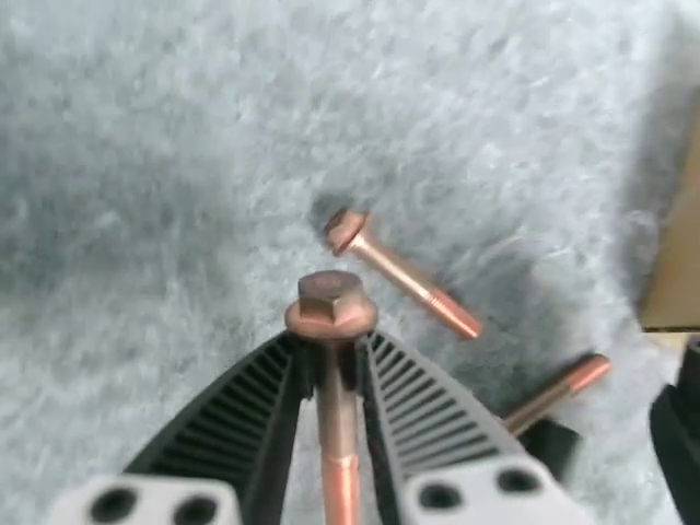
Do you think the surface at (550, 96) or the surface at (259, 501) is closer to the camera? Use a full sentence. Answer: Of the surface at (259, 501) and the surface at (550, 96), the one nearer the lens is the surface at (259, 501).
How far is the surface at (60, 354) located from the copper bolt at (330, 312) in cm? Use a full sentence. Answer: In the real scene, the surface at (60, 354) and the copper bolt at (330, 312) are separated by 8.9 cm, point to point.
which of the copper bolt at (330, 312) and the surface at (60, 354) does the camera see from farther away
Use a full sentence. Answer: Ranking the copper bolt at (330, 312) and the surface at (60, 354) by depth, the farther comes out as the surface at (60, 354).
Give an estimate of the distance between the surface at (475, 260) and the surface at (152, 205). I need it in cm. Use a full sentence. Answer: The real-world distance between the surface at (475, 260) and the surface at (152, 205) is approximately 12.1 cm.
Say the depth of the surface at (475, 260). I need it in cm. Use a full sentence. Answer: The surface at (475, 260) lies at roughly 19.7 cm from the camera.
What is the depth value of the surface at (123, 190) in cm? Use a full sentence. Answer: As far as I can tell, the surface at (123, 190) is 15.8 cm from the camera.
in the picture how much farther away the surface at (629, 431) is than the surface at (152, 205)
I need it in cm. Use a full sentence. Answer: Behind the surface at (152, 205), at a greater camera distance, sits the surface at (629, 431), by 4.6 cm.
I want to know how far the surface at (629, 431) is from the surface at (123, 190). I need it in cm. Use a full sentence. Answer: The estimated distance from the surface at (123, 190) to the surface at (629, 431) is 21.6 cm.
